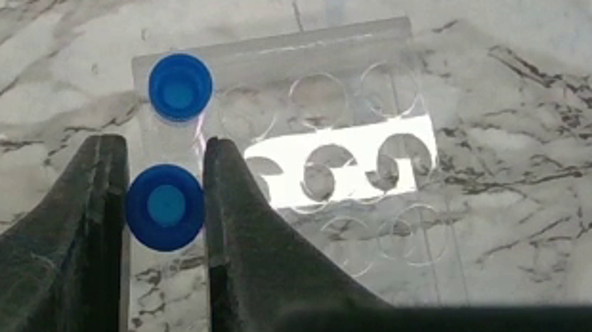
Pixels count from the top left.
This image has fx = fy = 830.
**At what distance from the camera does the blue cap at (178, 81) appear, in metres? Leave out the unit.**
0.155

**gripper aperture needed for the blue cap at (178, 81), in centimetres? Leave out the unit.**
1.2

